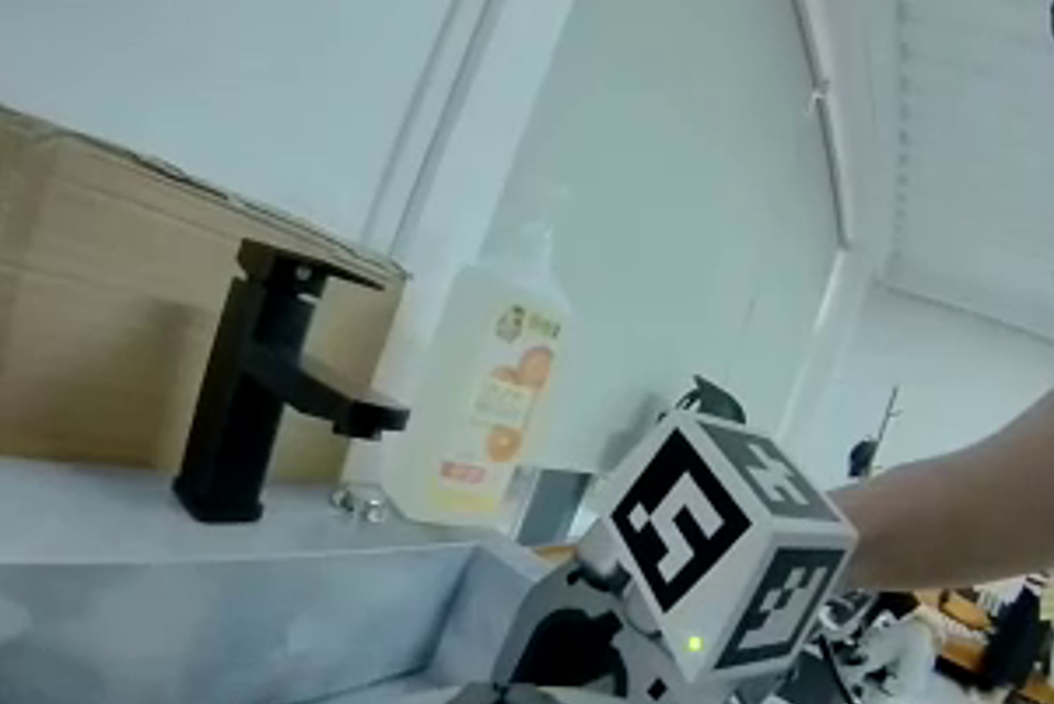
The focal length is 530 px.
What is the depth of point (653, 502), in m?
0.200
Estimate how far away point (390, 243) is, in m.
0.461
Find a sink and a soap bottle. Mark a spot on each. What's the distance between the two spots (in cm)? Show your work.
Sink: at (75, 625), depth: about 21.4 cm
Soap bottle: at (491, 401), depth: about 41.8 cm
Difference across the image: about 24.0 cm
Depth difference = 41.8 - 21.4 = 20.4 cm
Straight-line distance = sqrt(difference across the image^2 + depth difference^2) = sqrt(24.0^2 + 20.4^2) = 31.5 cm
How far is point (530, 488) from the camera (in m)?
1.383
